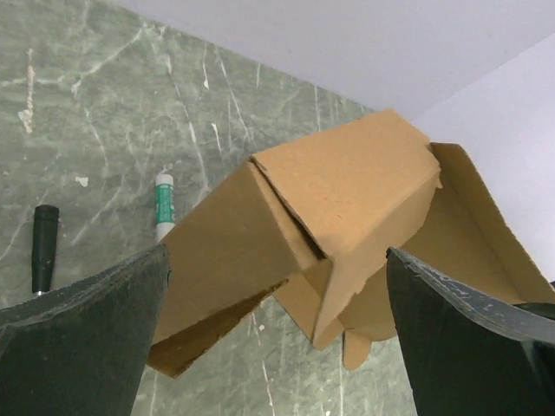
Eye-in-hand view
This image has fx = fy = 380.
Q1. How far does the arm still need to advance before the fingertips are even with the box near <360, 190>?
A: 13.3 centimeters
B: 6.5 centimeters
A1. B

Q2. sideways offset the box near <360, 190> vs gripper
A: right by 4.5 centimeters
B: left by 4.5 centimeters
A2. A

